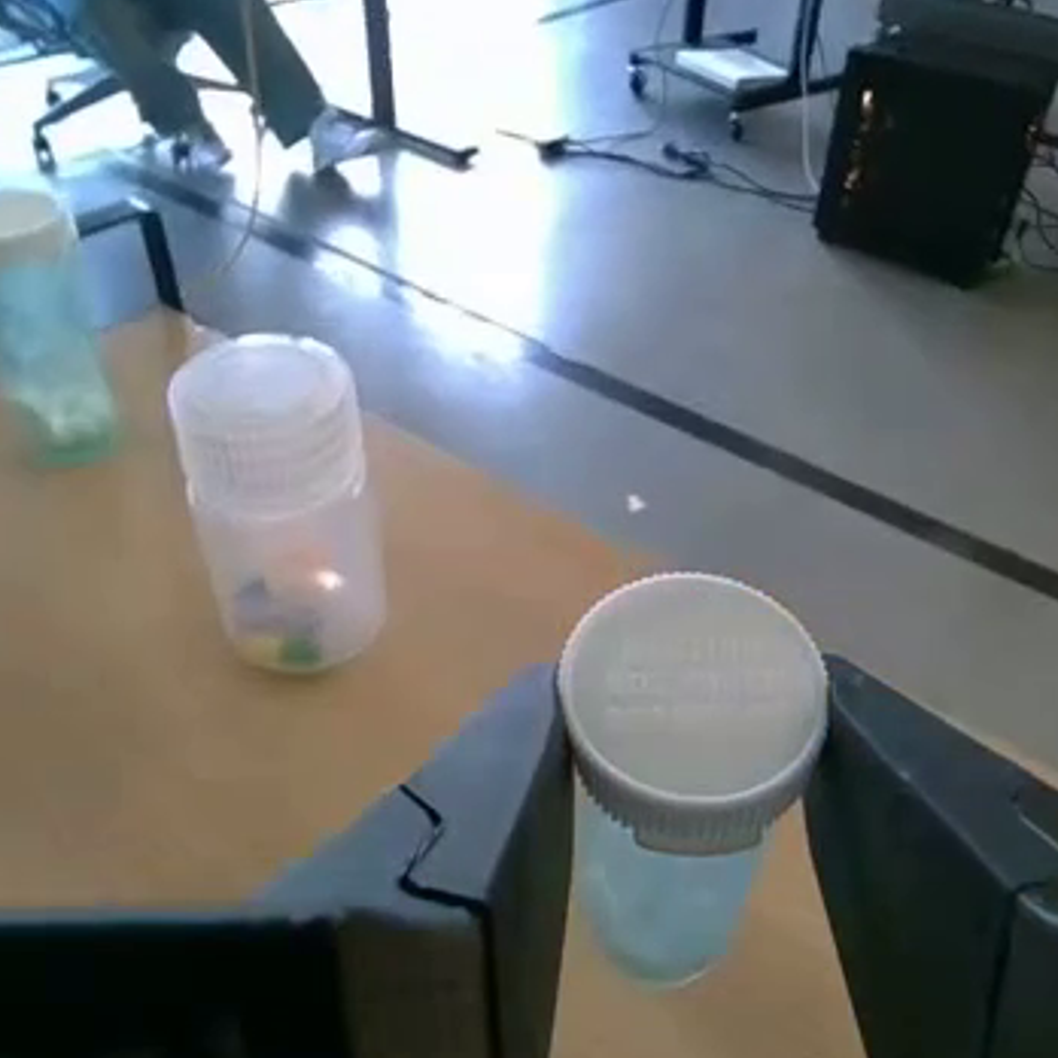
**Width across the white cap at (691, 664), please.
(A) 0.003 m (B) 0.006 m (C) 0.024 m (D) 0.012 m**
C

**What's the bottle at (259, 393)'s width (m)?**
0.031 m

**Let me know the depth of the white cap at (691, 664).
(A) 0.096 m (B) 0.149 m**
A

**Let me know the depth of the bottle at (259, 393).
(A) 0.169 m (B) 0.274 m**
A

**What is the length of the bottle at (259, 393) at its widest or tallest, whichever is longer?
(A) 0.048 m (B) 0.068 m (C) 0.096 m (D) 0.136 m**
B

